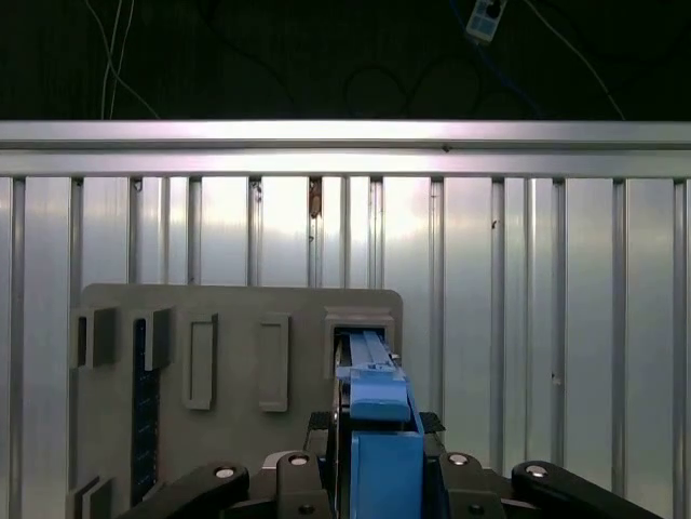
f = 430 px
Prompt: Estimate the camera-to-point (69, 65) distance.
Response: approx. 44.5 in

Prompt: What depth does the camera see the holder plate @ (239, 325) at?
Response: approx. 10.7 in

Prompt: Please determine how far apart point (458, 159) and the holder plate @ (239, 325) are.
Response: approx. 7.0 in

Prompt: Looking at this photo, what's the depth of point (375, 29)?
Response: approx. 43.3 in

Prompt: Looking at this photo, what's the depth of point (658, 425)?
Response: approx. 10.9 in

